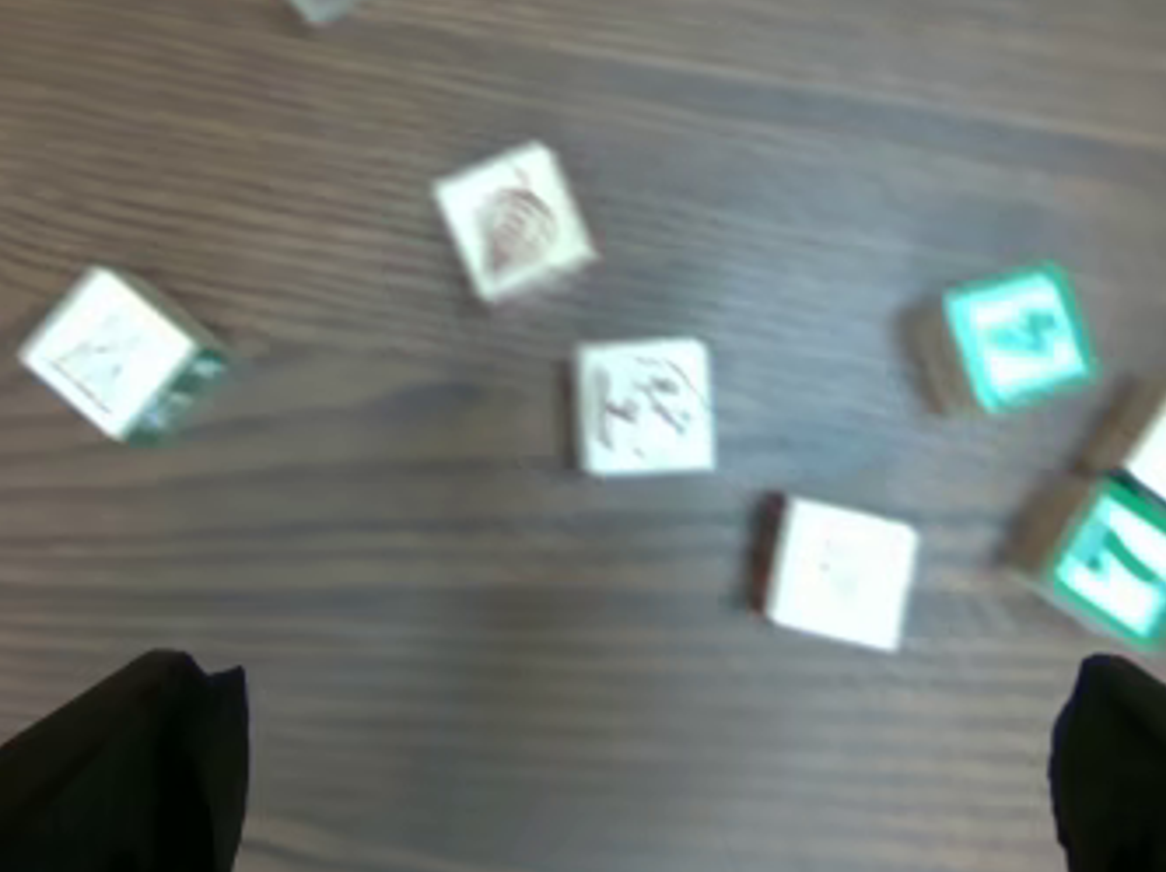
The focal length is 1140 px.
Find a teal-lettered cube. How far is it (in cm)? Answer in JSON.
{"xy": [1115, 558], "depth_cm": 26.5}
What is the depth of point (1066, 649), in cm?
29.3
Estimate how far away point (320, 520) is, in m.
0.296
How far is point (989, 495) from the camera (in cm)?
29.7
